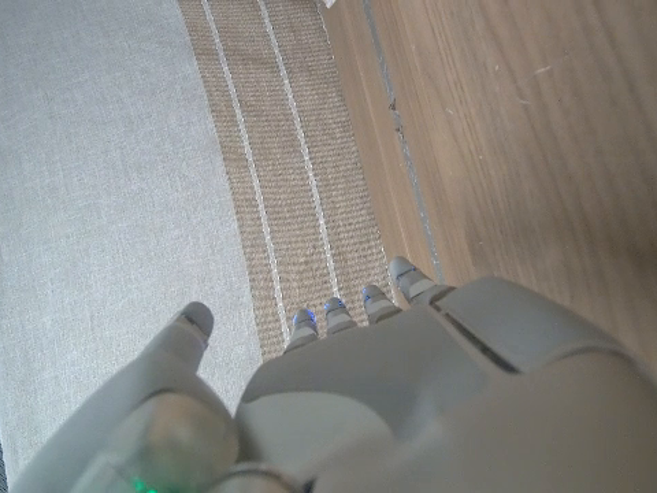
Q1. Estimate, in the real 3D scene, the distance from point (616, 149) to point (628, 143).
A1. Close to 0.4cm.

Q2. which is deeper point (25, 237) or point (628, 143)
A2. Point (25, 237) lies farther out.

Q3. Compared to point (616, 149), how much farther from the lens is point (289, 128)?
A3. Looks like 50.3cm.

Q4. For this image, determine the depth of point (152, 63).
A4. It's 62.5cm away.

